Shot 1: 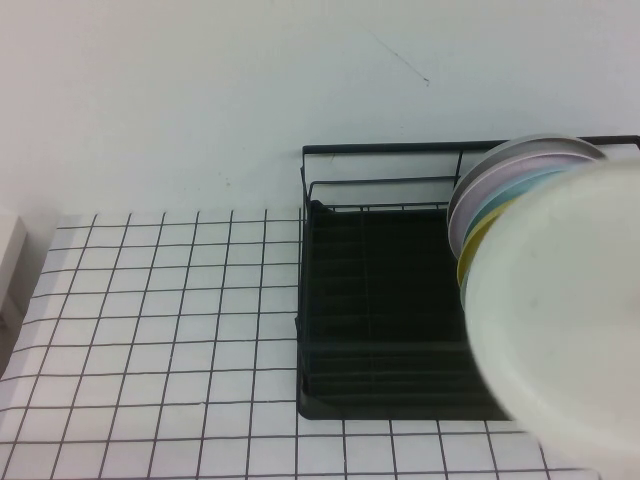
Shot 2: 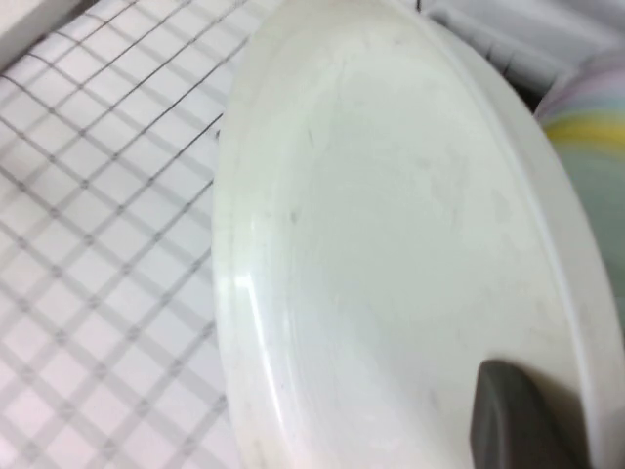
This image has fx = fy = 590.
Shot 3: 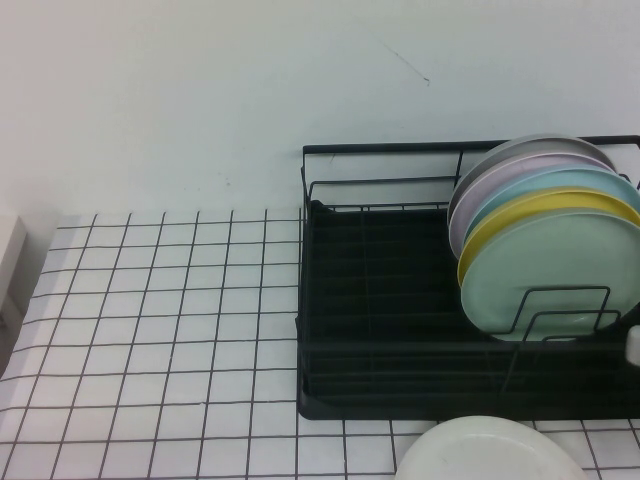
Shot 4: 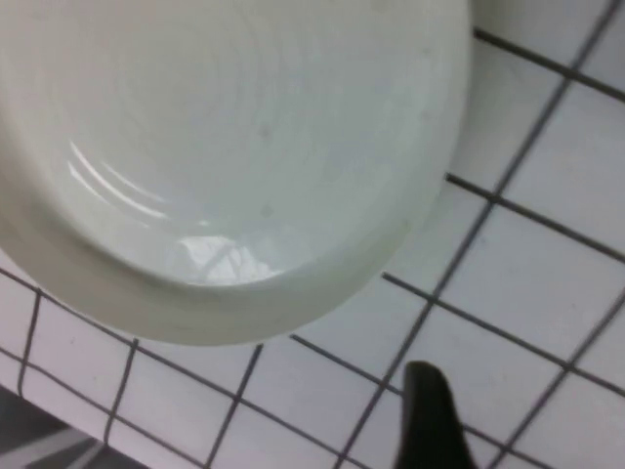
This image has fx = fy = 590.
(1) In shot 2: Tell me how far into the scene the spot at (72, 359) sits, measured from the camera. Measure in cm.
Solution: approx. 51.4 cm
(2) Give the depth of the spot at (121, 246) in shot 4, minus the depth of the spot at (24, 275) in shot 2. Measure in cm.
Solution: -28.7 cm
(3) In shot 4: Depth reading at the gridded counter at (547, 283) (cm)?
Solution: approx. 22.9 cm
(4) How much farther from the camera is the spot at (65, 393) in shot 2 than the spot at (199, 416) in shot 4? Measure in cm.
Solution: 18.6 cm
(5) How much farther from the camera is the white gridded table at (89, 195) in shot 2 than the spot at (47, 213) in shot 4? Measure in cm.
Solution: 32.5 cm
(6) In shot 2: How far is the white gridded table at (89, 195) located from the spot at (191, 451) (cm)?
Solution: approx. 27.3 cm
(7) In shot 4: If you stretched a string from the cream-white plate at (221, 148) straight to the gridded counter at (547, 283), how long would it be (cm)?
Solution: approx. 13.8 cm
